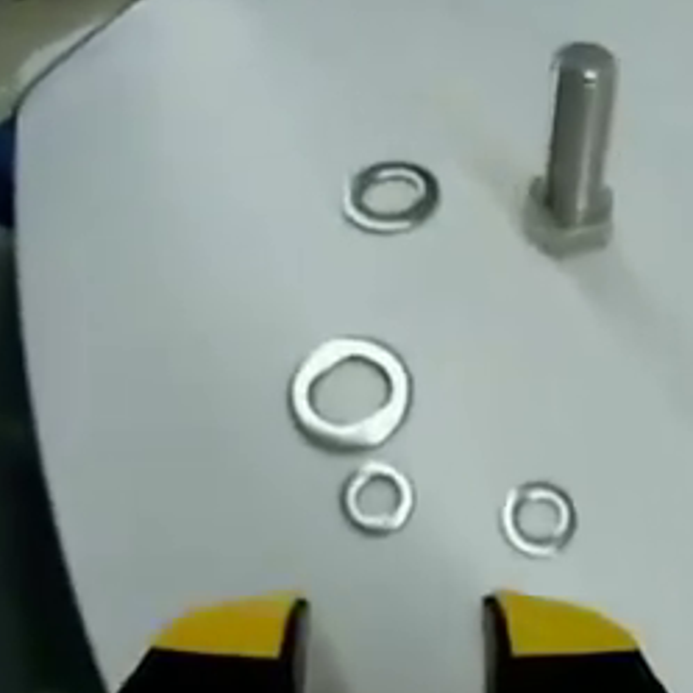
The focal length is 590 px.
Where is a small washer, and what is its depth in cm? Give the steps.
Position in the image: (377, 496)
Edge pixels: (343, 498), (413, 498)
Span in pixels = 413 - 343 = 70 px
Physical span ~ 1.8 cm
Depth = focal length * physical span / span in pixels = 590 * 1.8 / 70 = 15.2 cm
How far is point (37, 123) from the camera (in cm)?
30.6
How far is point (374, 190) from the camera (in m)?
0.218
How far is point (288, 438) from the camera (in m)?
0.166
